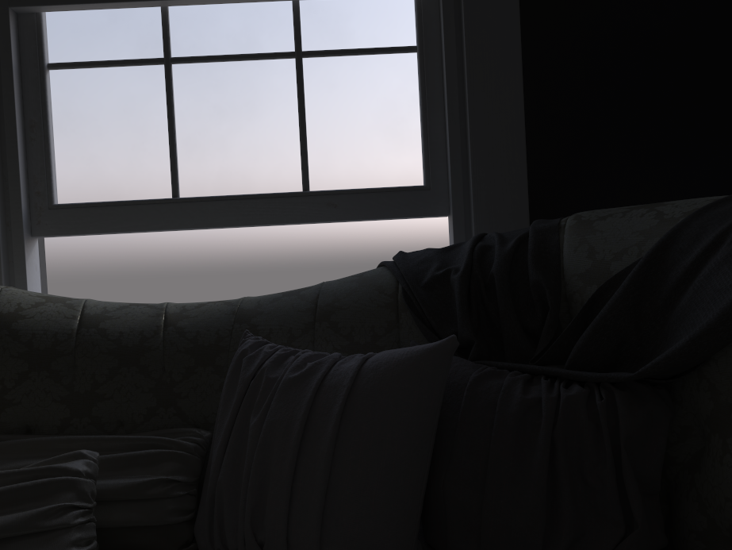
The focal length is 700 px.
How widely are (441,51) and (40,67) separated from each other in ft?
4.25

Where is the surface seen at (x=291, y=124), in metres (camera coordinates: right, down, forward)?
(-0.25, -0.50, 2.32)

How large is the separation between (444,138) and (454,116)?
8 cm

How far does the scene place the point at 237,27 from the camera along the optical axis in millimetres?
2317

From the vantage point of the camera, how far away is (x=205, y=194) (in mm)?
2319

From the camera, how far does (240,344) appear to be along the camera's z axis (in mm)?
1585

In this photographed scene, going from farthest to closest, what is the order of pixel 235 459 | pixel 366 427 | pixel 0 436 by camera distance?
pixel 0 436 > pixel 235 459 > pixel 366 427

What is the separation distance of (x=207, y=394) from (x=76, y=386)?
31 cm

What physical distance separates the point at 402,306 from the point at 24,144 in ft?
4.64

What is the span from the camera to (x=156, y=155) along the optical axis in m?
2.32

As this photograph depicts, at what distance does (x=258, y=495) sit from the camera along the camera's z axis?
131 cm

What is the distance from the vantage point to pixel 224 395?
1.51 m

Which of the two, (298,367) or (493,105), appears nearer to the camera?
(298,367)

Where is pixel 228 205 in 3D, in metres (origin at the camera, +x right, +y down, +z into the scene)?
(-0.45, -0.22, 2.29)

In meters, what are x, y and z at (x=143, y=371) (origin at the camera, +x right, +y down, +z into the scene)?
(-0.53, 0.23, 1.67)

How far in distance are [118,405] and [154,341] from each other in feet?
0.57

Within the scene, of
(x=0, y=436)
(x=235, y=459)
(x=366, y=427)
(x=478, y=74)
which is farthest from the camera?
(x=478, y=74)

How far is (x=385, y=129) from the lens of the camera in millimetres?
2327

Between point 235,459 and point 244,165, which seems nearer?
point 235,459

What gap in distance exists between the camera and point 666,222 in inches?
56.6

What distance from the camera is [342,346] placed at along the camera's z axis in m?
1.66

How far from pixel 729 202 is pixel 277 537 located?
1.07 meters

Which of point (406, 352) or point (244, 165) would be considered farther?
point (244, 165)
